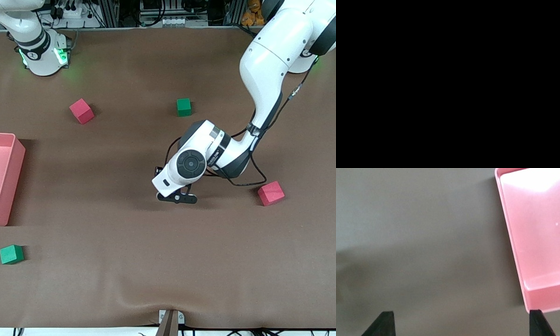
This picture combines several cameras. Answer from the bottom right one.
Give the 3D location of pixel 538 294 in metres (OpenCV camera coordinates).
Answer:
(0.220, 0.105, 0.545)

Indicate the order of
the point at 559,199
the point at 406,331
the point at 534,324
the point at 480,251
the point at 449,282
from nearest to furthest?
the point at 534,324 < the point at 559,199 < the point at 480,251 < the point at 449,282 < the point at 406,331

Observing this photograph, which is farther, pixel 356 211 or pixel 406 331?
pixel 406 331

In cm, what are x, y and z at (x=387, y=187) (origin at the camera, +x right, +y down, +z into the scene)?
(-15.4, -16.5, 59.0)

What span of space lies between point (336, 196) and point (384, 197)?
0.429 ft

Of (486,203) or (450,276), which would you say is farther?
(450,276)

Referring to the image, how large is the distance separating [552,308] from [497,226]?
22.5cm

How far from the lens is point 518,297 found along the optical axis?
58.8 centimetres

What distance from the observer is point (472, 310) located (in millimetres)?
622

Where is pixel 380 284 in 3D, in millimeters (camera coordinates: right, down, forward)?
(-181, 86, 659)

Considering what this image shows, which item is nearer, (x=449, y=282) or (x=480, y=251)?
(x=480, y=251)

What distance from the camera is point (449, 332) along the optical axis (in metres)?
0.652

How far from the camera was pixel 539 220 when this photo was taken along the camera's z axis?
0.529 meters

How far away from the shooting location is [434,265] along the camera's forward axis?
61.4cm

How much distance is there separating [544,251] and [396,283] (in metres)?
0.397

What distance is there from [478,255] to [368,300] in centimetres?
33.3

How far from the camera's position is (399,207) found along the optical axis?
59.6 cm

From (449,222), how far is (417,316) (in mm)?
278

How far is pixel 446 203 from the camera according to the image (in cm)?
56.9

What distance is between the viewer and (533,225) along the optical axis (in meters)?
0.534

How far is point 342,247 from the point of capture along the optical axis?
2.152 feet

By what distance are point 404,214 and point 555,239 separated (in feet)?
1.259

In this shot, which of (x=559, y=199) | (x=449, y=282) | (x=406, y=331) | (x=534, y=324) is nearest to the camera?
(x=534, y=324)
